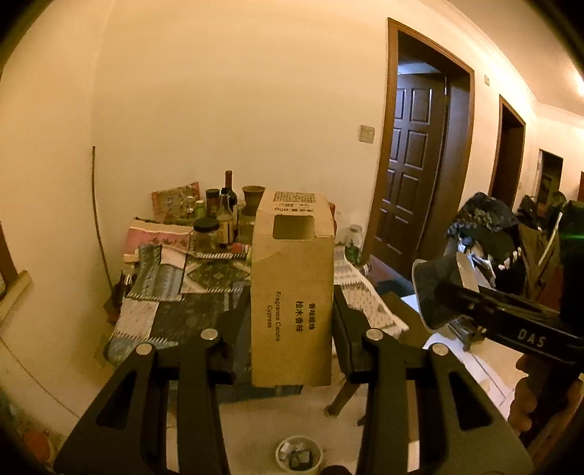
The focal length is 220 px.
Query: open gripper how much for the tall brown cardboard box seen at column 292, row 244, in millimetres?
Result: 37
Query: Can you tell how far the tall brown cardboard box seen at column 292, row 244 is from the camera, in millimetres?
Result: 100
